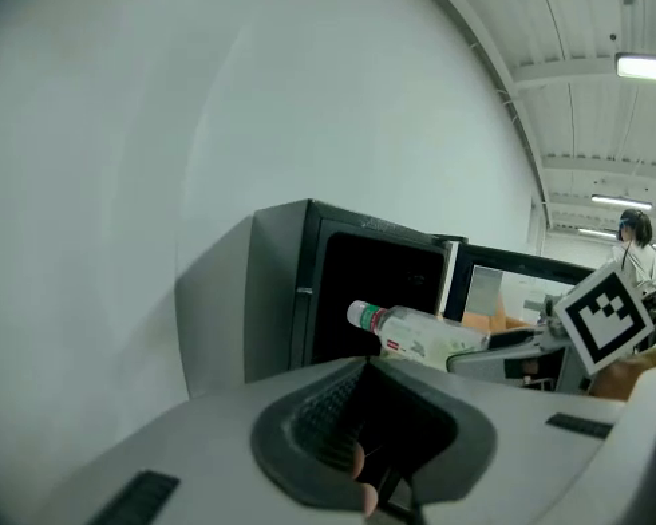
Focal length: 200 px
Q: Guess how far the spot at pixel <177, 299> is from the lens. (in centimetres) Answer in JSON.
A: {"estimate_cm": 47.5}
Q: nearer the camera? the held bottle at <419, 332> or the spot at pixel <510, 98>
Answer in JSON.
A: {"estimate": "held bottle at <419, 332>"}
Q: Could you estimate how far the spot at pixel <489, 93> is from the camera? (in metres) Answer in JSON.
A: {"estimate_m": 1.065}
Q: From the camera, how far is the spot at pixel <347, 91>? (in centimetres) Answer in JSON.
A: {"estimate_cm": 56.6}
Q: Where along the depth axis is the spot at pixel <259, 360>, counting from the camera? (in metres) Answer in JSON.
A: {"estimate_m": 0.414}
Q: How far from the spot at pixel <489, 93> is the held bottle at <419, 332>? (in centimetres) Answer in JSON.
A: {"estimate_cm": 213.8}
